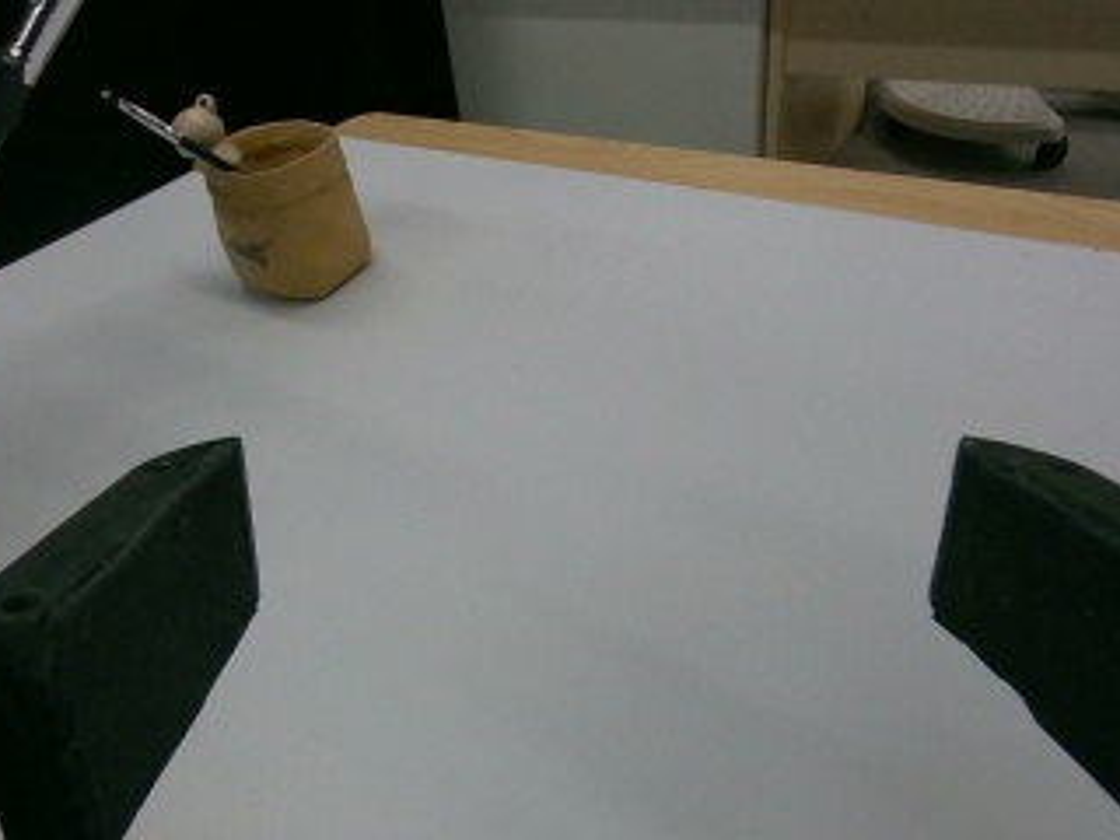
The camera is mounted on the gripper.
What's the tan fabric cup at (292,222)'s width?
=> 73 mm.
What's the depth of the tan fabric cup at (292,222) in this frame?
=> 395 mm.
